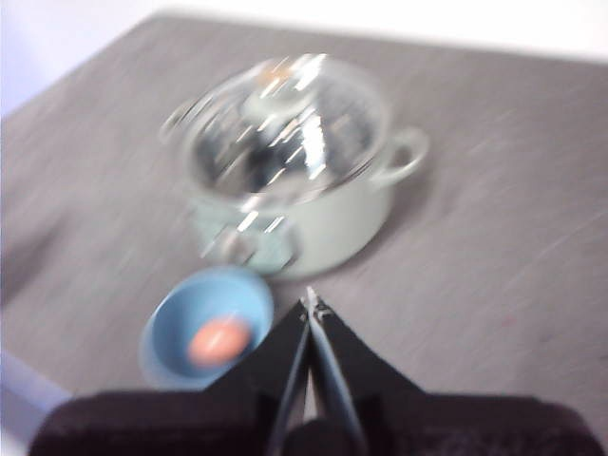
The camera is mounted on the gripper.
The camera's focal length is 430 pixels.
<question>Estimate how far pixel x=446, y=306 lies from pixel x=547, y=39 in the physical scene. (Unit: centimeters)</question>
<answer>54.4 cm</answer>
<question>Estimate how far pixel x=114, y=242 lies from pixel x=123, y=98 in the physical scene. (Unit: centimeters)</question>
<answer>36.4 cm</answer>
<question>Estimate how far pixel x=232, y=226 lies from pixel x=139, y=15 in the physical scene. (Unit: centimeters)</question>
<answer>83.7 cm</answer>
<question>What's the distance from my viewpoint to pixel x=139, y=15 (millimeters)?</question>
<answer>1010 mm</answer>
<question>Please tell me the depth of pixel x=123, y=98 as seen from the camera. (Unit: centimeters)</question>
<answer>80.4 cm</answer>
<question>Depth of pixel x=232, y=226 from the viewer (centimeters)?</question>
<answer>41.9 cm</answer>
